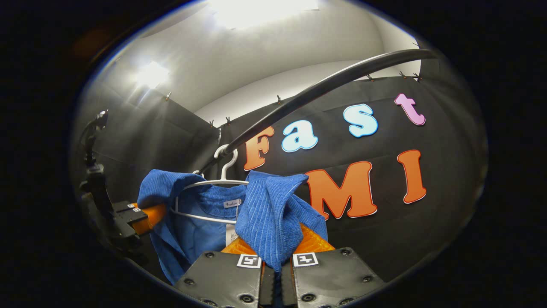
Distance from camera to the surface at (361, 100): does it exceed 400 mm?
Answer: Yes
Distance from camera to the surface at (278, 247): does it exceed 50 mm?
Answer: Yes
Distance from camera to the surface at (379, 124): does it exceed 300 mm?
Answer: Yes
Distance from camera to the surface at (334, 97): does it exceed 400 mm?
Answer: Yes
